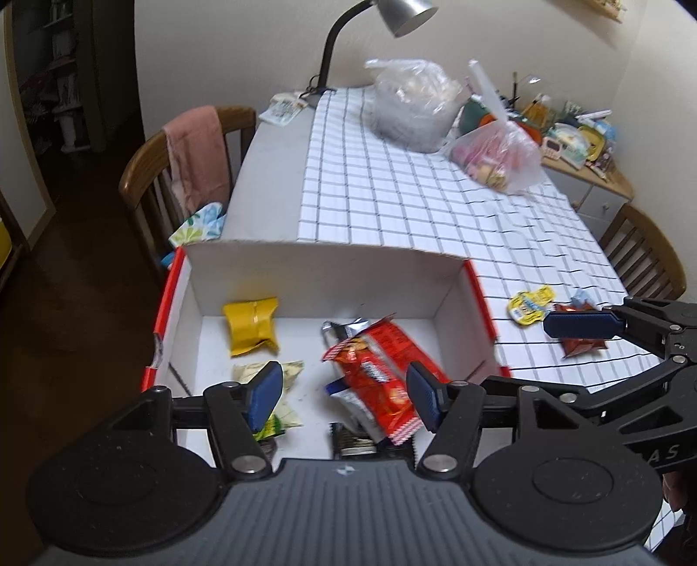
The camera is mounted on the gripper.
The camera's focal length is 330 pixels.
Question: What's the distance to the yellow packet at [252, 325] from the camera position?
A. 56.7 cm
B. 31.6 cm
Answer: B

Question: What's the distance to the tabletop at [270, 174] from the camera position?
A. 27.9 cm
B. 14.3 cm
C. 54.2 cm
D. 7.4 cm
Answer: C

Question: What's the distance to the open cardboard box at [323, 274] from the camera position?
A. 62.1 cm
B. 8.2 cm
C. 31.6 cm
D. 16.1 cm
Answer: C

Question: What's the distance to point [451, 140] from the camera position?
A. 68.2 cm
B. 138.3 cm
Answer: A

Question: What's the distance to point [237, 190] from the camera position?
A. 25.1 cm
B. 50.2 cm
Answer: B

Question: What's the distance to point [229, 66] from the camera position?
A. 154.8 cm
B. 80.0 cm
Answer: B

